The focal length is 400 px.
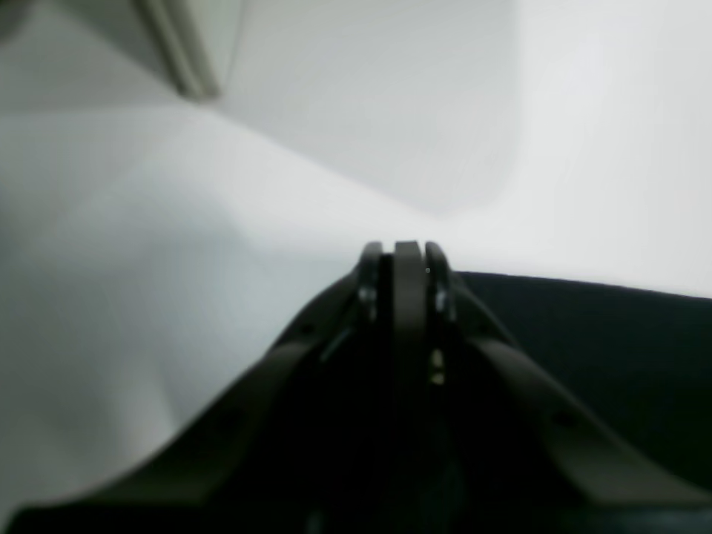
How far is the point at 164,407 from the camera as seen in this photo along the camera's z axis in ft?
0.601

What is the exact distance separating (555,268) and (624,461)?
164mm

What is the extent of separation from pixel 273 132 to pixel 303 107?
0.022 metres

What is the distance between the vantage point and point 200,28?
0.599 ft

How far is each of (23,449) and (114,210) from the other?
4.34 inches

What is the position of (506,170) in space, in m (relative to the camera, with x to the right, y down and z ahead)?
(0.084, -0.053, 0.216)

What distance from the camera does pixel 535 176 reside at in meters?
0.215

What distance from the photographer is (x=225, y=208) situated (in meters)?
0.210

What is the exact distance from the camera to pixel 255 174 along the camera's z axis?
21.6 centimetres

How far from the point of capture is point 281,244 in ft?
0.672

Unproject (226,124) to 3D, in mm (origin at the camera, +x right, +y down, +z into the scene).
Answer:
(-68, -76, 223)

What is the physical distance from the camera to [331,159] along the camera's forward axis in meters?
0.218

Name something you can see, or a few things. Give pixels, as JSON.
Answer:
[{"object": "cloth", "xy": [657, 370]}]

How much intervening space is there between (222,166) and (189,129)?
0.028 metres

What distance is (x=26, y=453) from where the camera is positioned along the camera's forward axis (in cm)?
17.9
